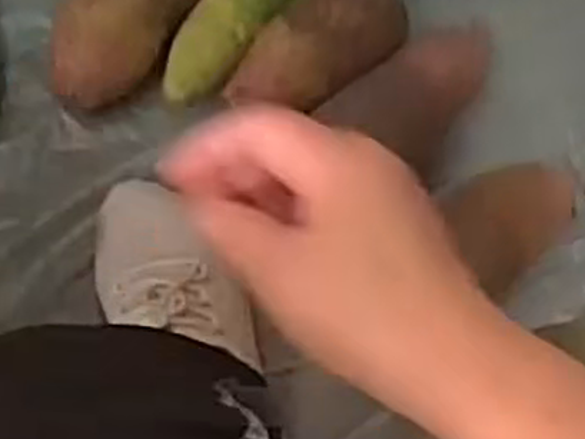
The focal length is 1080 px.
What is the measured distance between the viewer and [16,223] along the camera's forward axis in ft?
2.50

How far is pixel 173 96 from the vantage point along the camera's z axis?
76.3cm

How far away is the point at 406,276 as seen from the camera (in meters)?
0.33

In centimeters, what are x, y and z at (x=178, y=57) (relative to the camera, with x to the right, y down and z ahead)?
(-8.2, -11.5, 76.2)

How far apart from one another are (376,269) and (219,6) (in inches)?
18.50

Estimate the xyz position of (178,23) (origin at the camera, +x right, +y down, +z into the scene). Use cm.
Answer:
(-8.2, -14.0, 76.4)

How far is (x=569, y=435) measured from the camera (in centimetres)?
30.2

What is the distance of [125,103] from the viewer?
0.79 m

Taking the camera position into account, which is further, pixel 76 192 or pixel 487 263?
pixel 76 192

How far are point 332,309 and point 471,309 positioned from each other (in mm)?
43

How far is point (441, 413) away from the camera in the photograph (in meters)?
0.32

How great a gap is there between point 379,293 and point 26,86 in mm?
537

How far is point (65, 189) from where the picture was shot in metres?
0.77

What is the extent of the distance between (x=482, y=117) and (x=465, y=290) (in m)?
0.49

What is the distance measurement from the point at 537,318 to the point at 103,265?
0.969ft

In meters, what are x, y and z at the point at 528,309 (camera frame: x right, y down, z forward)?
(0.160, 0.061, 0.738)

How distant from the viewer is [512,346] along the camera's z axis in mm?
315

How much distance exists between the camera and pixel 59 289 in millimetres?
757

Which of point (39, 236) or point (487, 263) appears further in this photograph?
point (39, 236)
